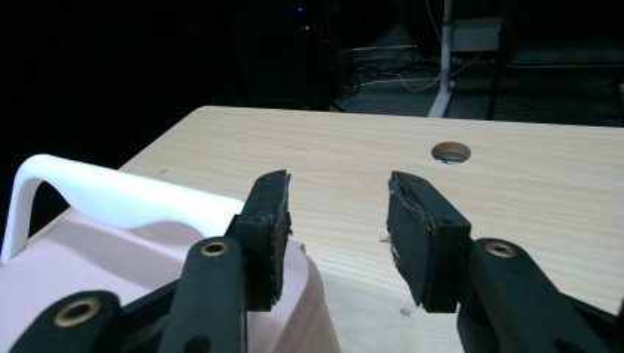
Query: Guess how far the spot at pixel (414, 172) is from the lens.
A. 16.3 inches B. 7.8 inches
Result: A. 16.3 inches
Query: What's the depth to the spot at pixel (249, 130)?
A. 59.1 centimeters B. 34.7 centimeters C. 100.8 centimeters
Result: A. 59.1 centimeters
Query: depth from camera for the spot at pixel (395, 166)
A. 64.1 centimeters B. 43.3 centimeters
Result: B. 43.3 centimeters
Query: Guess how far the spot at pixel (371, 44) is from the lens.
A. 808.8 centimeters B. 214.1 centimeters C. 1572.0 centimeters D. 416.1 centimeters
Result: B. 214.1 centimeters
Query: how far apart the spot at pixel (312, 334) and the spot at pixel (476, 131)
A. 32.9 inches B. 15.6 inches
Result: B. 15.6 inches
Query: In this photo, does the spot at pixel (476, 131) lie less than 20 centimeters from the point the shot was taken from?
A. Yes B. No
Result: B. No
